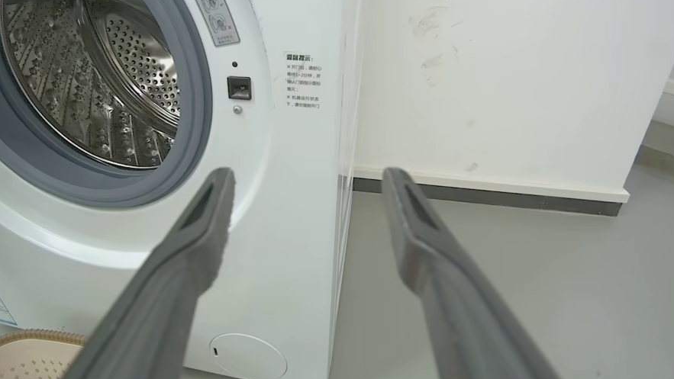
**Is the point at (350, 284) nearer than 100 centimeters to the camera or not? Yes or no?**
Yes.

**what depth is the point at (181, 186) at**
About 41.8 centimeters.

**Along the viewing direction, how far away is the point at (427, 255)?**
About 8.7 centimeters.

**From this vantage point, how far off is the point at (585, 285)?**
About 82.3 centimeters.

